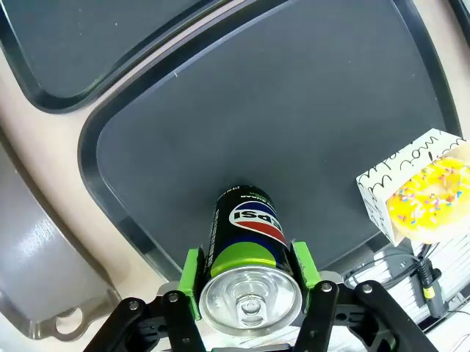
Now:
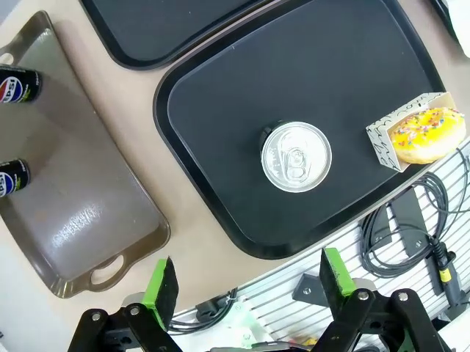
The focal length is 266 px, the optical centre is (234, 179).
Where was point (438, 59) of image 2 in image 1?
[455, 82]
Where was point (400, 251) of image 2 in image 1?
[383, 271]
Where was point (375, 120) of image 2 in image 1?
[369, 167]
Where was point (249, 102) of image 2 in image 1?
[200, 152]
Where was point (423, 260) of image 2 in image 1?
[407, 278]
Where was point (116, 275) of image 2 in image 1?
[78, 328]
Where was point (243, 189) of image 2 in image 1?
hidden
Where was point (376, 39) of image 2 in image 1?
[381, 57]
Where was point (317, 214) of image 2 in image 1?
hidden
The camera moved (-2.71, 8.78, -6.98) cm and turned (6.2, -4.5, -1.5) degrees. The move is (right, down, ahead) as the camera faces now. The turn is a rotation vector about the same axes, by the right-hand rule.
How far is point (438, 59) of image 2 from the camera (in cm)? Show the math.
Match in image 1: (455, 82)
Lens distortion: too large to triangulate
Depth ≈ 25.8 cm
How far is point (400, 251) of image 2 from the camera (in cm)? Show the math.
Match in image 1: (383, 271)
Lens distortion: too large to triangulate
Depth ≈ 48.1 cm
